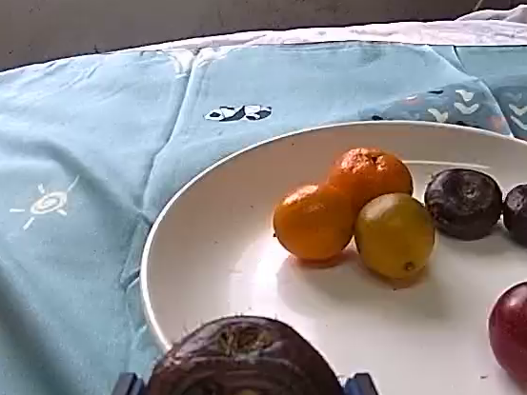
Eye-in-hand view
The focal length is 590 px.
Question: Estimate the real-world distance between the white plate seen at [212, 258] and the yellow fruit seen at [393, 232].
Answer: 8.8 cm

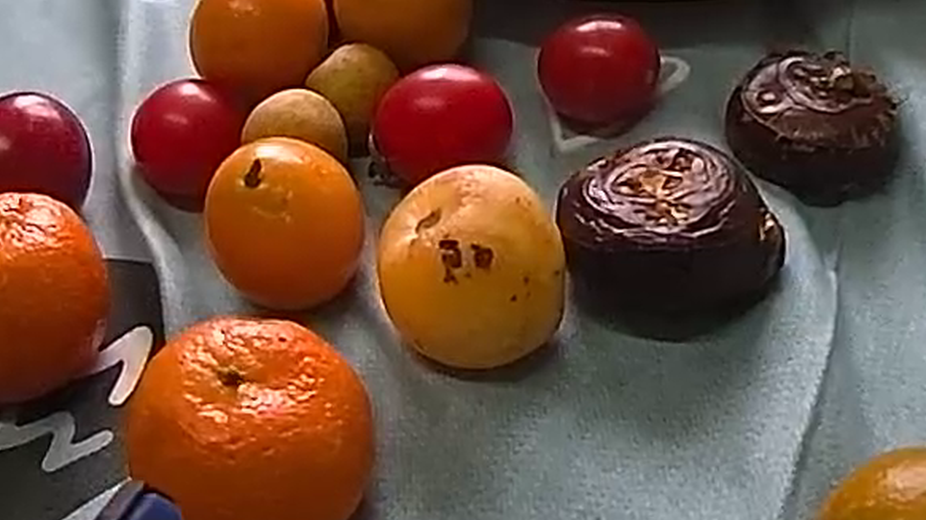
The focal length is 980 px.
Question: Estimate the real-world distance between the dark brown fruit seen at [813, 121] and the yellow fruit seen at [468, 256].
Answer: 9.3 cm

